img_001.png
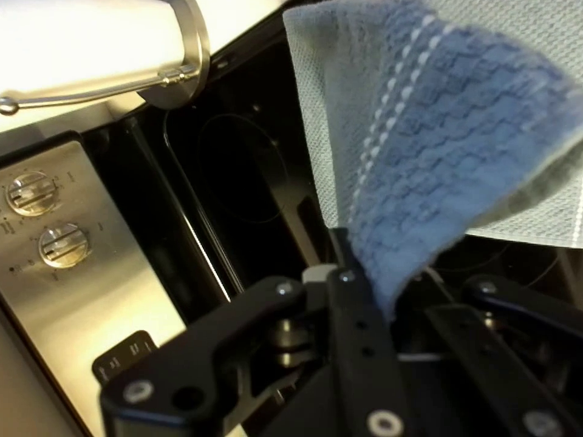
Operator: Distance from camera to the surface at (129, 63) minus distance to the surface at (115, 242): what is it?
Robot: Depth difference is -82 mm.
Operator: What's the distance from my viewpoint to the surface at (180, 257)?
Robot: I'd estimate 664 mm.
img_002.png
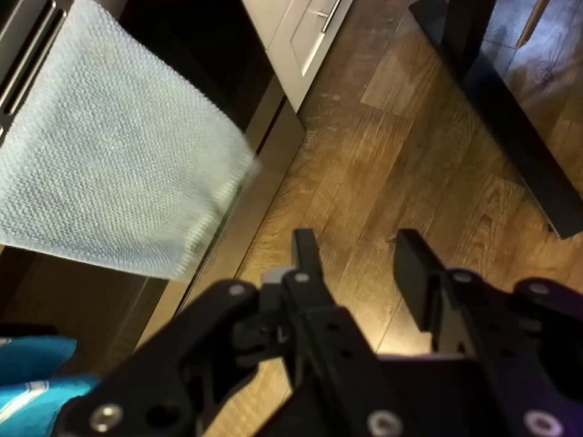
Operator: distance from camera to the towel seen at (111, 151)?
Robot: 465 mm or so.
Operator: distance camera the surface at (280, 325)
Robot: Somewhere near 119 mm.
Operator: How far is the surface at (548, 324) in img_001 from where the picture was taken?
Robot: Looks like 107 mm.
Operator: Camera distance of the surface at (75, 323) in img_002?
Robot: It's about 627 mm away.
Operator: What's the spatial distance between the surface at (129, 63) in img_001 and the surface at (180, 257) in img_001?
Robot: Somewhere around 305 mm.
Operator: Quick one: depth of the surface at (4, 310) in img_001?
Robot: Approximately 470 mm.
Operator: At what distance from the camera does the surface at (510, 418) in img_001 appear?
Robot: Somewhere near 72 mm.
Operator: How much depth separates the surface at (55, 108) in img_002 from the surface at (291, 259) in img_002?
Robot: About 786 mm.
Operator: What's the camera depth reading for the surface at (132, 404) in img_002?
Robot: 80 mm from the camera.
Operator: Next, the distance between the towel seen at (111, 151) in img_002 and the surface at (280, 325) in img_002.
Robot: Approximately 406 mm.
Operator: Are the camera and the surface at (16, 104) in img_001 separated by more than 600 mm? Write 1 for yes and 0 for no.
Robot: 0
